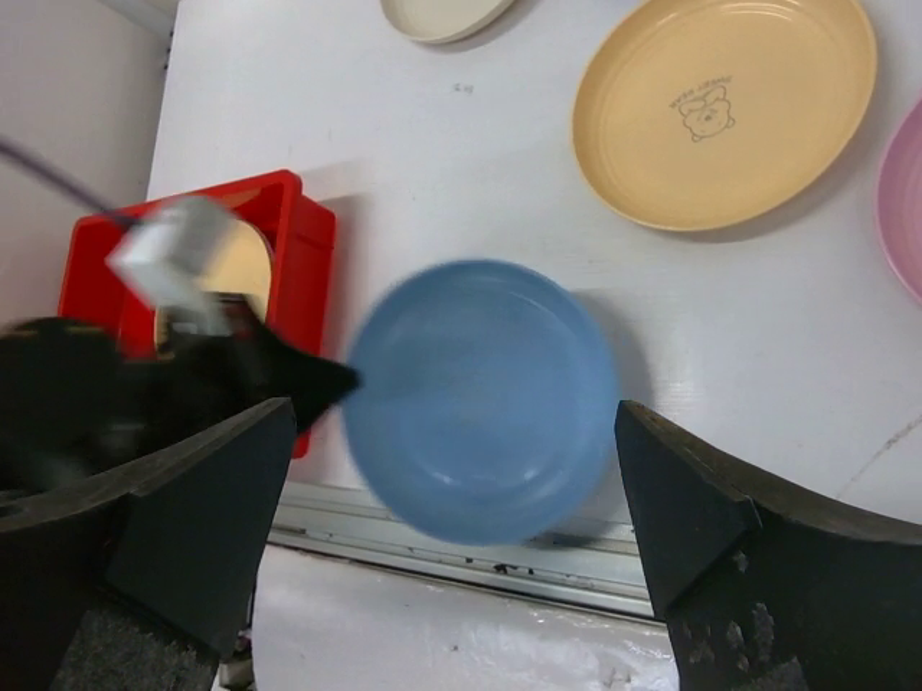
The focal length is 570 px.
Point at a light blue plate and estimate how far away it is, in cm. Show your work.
Position in the image: (479, 418)
Opposite edges: (462, 541), (501, 262)
Apparent span = sqrt((501 - 462)**2 + (541 - 262)**2) = 282 px
Physical span ~ 19.6 cm
Depth = focal length * physical span / apparent span = 570 * 19.6 / 282 = 39.6 cm
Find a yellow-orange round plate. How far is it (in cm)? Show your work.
Position in the image: (715, 107)
Opposite edges: (574, 115), (863, 115)
Apparent span = 863 - 574 = 289 px
Physical span ~ 19.6 cm
Depth = focal length * physical span / apparent span = 570 * 19.6 / 289 = 38.7 cm
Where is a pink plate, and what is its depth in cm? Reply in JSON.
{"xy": [901, 173], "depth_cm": 33.4}
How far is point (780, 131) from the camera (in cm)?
38.3
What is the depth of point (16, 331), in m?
0.214
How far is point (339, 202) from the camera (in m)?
0.601
